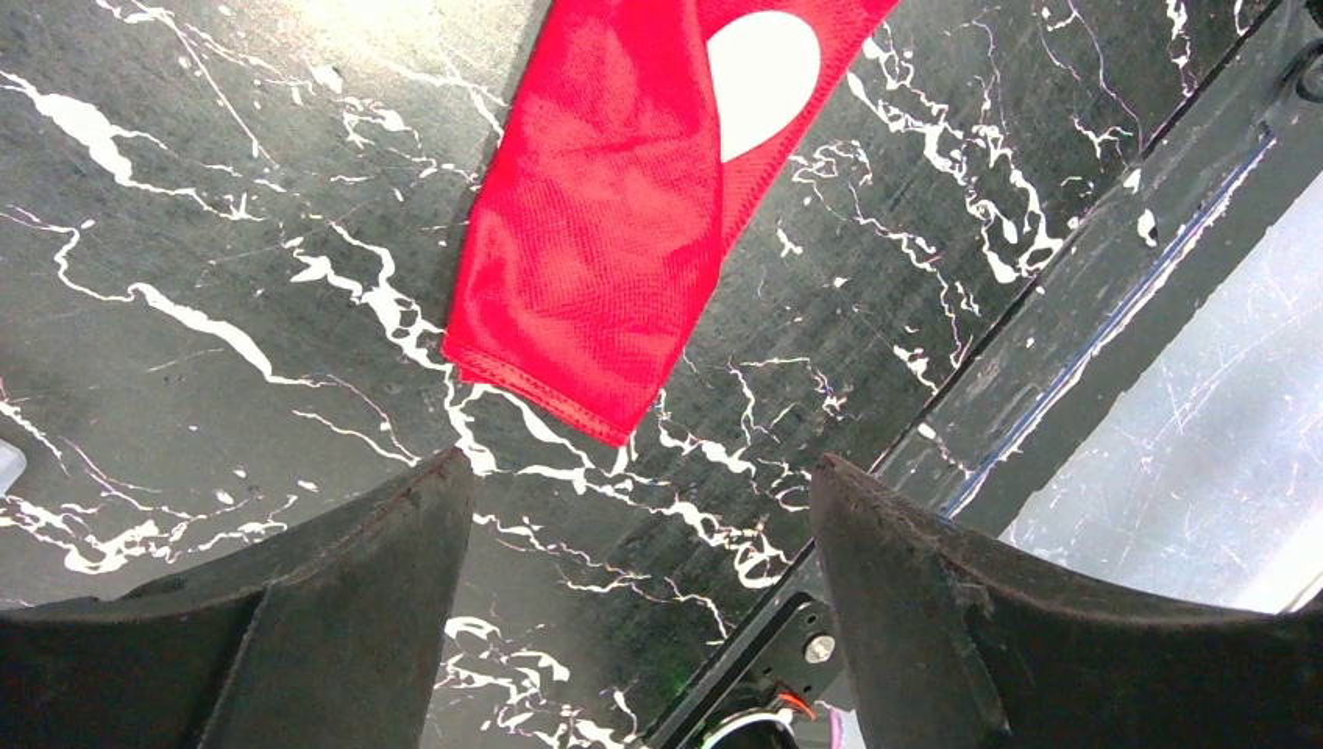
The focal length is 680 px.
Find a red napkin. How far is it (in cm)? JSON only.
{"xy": [613, 209], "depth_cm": 23.2}
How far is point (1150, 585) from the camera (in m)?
0.525
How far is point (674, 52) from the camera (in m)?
0.214
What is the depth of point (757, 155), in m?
0.256
